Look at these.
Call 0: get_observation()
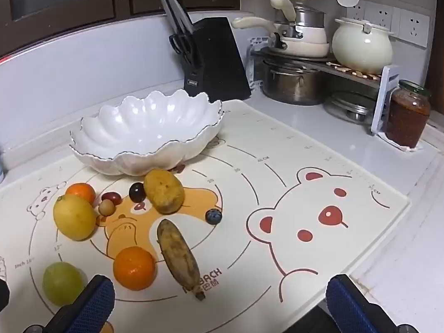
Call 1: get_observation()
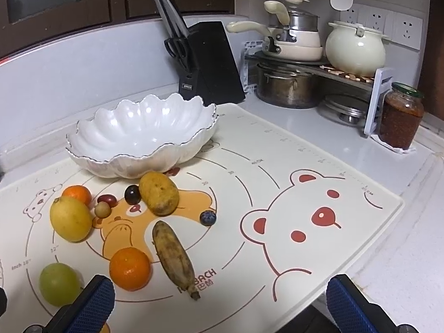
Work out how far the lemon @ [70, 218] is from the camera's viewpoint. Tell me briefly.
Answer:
274 mm or so.
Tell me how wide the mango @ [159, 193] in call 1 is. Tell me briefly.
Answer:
Probably around 48 mm.
